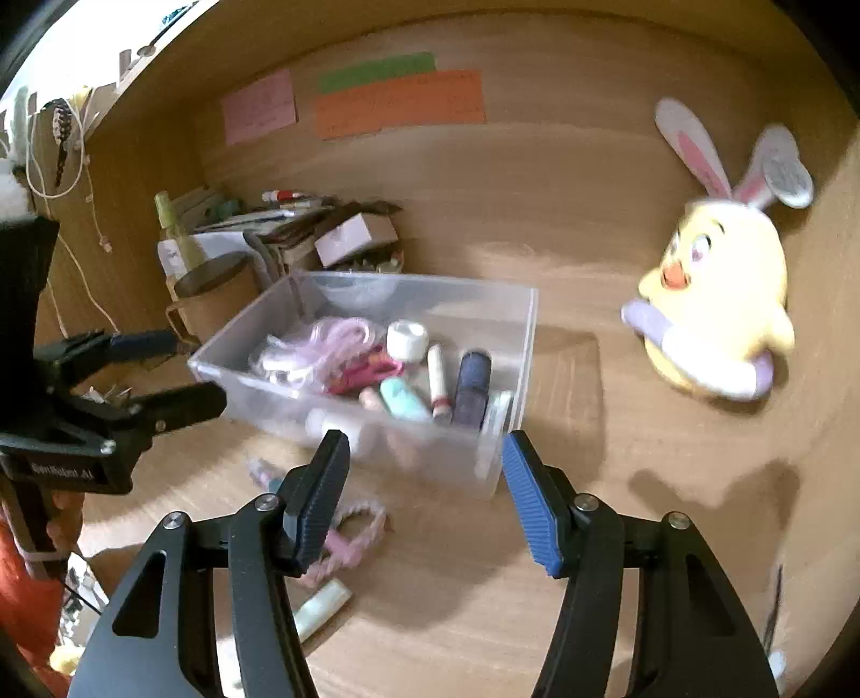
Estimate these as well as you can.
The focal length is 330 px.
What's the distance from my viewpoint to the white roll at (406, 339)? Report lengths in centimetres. 29.6 centimetres, roughly.
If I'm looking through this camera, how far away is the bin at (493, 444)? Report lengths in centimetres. That's 16.2 centimetres.
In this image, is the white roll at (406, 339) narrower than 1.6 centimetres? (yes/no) No.
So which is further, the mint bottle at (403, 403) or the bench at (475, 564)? Probably the mint bottle.
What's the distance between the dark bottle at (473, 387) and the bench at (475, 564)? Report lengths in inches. approx 5.1 inches
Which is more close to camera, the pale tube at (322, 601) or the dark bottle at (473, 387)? It's the pale tube.
